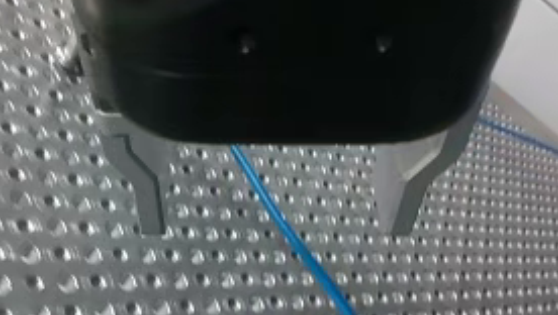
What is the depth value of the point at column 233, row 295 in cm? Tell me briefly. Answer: Depth: 30.9cm.
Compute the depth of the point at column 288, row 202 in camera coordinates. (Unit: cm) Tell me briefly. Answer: It's 38.4cm away.
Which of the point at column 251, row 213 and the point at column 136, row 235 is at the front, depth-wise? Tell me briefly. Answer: The closer one is the point at column 136, row 235.
